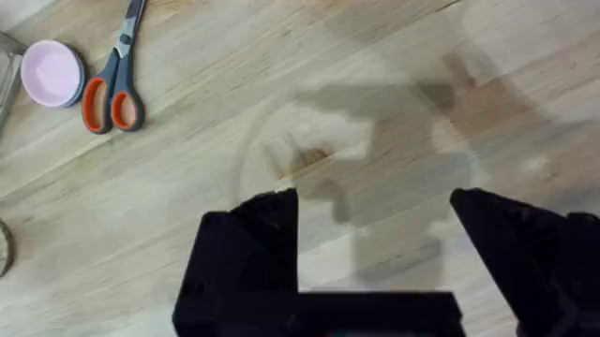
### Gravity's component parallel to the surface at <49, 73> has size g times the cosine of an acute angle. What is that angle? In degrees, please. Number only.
89

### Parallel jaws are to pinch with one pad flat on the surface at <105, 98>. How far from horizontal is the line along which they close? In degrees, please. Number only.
75

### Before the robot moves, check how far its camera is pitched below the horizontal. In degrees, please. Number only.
80

